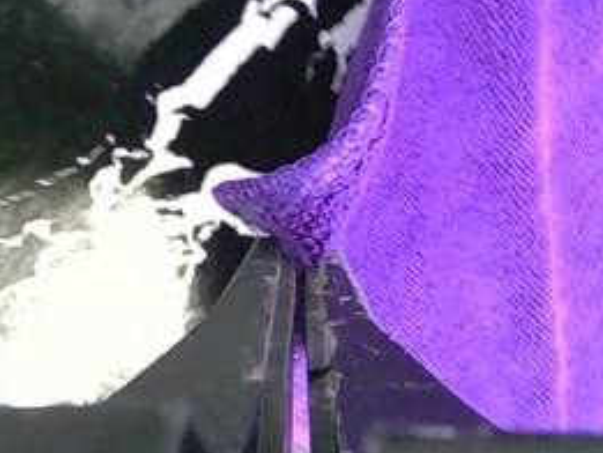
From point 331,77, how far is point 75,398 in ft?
0.26

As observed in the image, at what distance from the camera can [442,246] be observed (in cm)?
19.5

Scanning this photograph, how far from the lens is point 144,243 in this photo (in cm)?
16.3

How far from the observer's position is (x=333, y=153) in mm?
150

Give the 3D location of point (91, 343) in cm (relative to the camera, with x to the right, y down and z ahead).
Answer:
(-3.8, 2.1, 16.7)

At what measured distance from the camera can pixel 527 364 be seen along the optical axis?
228 mm

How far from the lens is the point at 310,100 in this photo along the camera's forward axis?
6.55 inches

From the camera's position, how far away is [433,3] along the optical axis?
0.543ft

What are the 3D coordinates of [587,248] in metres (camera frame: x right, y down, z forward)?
(0.072, 0.005, 0.227)

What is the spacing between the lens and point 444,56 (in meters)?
0.17

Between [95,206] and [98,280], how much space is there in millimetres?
15

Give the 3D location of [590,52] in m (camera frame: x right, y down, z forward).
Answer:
(0.063, -0.038, 0.194)

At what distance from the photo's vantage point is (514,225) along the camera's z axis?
203mm

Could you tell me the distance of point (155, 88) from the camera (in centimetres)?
14.9

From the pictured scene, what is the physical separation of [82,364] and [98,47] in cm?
6.0

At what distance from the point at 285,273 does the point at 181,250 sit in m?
0.05
